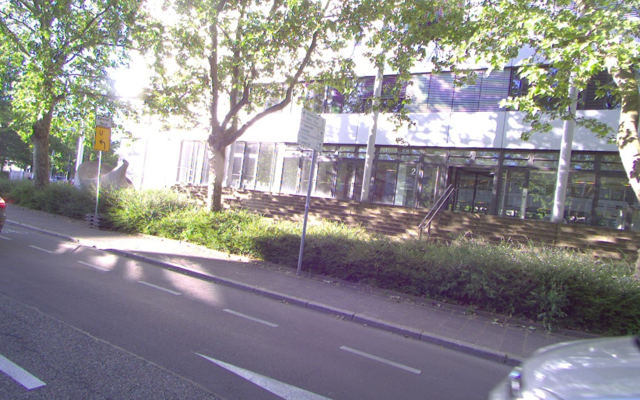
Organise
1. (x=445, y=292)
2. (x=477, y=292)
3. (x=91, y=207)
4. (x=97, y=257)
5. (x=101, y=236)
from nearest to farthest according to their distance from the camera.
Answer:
(x=477, y=292)
(x=445, y=292)
(x=97, y=257)
(x=101, y=236)
(x=91, y=207)

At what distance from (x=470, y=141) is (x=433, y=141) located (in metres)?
1.78

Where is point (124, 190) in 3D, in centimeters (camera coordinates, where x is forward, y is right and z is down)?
(1387, -681, -31)

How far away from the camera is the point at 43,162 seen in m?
16.6

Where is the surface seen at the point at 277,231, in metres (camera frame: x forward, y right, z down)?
(10.37, -1.08, 0.77)

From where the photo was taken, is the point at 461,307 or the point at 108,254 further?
the point at 108,254

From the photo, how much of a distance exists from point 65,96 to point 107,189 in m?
5.35

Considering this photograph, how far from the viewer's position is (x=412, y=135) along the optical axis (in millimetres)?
21709

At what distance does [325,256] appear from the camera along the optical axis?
9273 mm

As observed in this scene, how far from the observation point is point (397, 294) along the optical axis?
824 cm

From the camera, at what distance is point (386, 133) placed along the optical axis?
22.4 m

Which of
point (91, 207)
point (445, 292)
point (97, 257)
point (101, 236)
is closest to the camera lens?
point (445, 292)

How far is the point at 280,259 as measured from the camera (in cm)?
978

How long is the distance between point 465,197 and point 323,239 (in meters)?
47.9

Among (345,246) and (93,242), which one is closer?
(345,246)

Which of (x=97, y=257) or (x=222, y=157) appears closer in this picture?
(x=97, y=257)

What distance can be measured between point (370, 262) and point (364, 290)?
0.61m

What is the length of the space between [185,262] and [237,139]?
4.24 m

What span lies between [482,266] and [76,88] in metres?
17.8

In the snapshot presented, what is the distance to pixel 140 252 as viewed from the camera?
9.67 m

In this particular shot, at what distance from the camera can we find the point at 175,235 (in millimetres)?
11745

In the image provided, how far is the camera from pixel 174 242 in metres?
11.4

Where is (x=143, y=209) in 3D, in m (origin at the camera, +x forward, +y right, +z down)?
(12.42, -5.49, 0.27)
